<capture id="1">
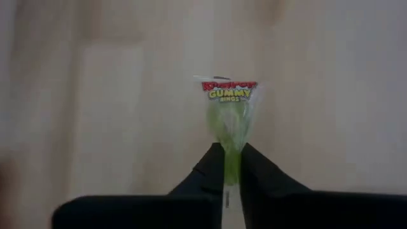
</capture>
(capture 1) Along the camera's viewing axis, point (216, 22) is 138mm out.
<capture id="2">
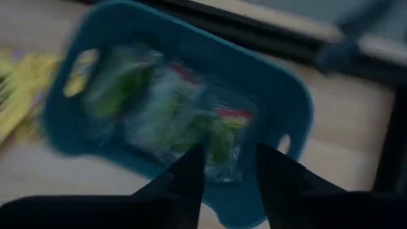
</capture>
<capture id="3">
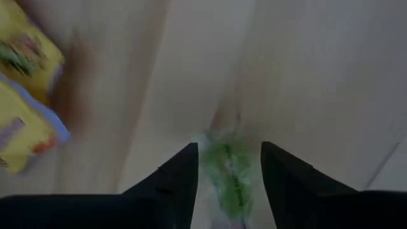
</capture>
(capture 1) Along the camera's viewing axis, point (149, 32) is 138mm out.
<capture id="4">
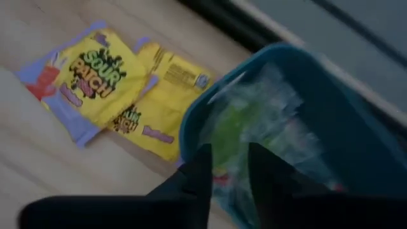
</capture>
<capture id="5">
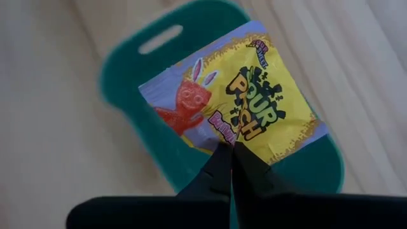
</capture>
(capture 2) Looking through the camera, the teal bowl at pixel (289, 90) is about 136mm away.
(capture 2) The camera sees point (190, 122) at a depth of 151mm.
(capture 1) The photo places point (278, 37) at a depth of 136mm.
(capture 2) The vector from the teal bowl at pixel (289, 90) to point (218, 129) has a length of 57mm.
